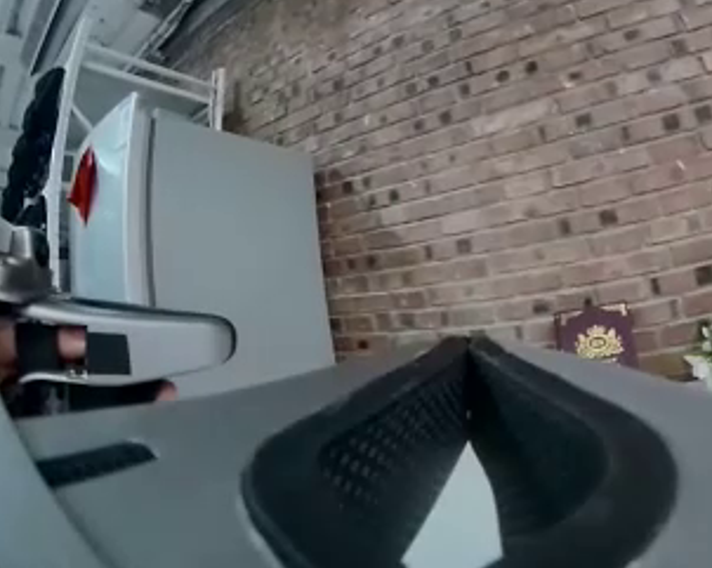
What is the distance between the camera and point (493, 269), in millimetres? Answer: about 835 mm
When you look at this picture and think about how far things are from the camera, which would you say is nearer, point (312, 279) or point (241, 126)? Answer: point (312, 279)
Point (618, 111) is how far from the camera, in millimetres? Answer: about 573 mm
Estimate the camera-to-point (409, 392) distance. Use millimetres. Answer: about 88 mm
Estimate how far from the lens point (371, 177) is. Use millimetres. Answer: about 1026 mm
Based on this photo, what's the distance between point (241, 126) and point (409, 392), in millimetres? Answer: about 1566 mm
